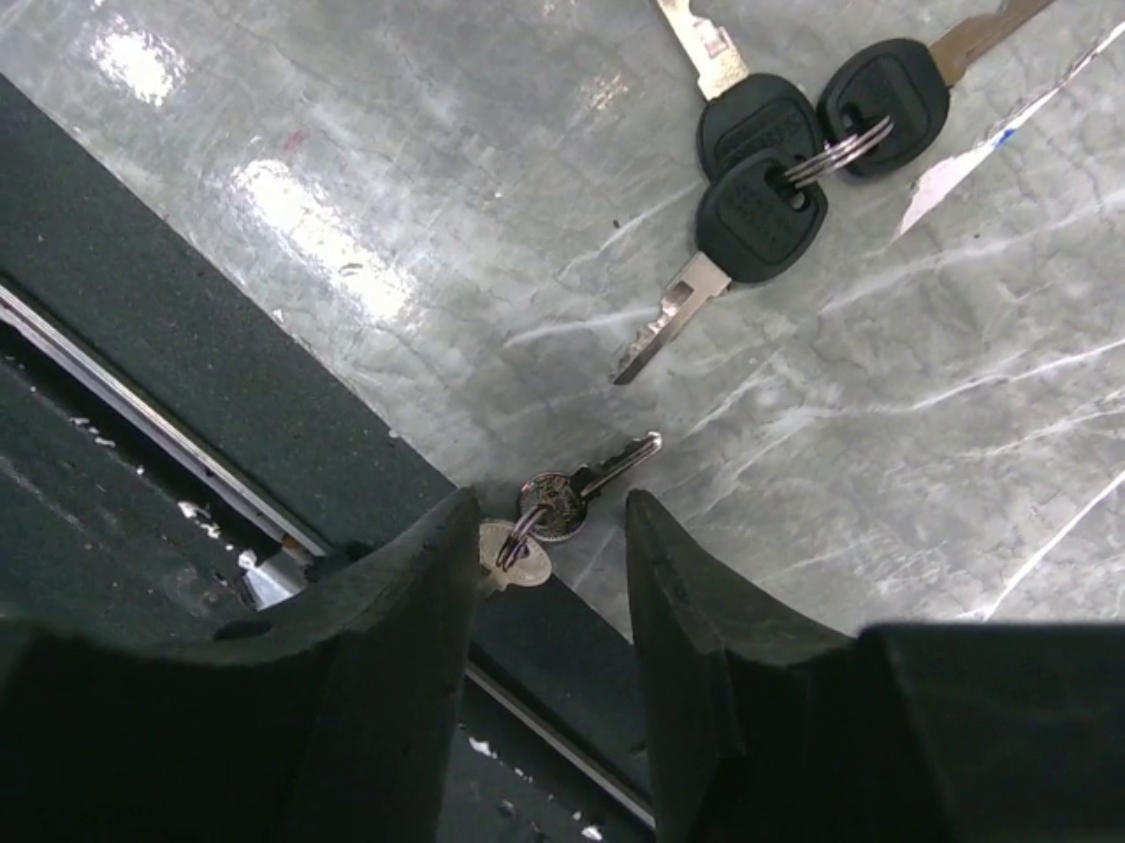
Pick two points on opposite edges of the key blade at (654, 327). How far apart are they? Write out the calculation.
Real size ~ 2.7 cm
Endpoints: (619, 363), (716, 266)
Size in the image = sqrt((716 - 619)**2 + (363 - 266)**2) = 137 px
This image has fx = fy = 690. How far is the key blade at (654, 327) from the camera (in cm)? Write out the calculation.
Distance = focal length * real size / size in the image = 690 * 2.7 / 137 = 13.6 cm
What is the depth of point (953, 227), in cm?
14.0
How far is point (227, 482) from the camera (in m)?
0.15
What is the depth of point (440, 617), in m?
0.11
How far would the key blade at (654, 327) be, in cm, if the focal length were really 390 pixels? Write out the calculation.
Distance = focal length * real size / size in the image = 390 * 2.7 / 137 = 7.7 cm
